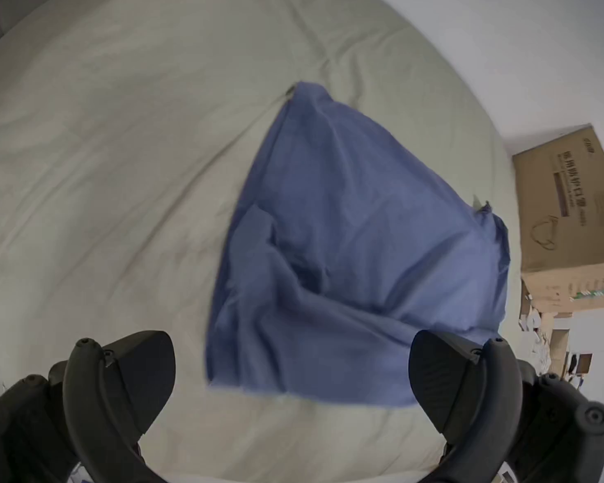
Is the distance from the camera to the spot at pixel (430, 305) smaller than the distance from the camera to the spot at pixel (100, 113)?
No.
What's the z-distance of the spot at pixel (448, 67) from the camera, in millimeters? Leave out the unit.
541
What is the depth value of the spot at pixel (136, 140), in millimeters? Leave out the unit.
160
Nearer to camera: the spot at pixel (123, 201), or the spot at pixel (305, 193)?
spot at pixel (123, 201)
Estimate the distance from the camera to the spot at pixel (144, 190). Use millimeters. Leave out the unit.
162
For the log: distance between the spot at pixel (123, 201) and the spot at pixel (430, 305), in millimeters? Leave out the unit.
374
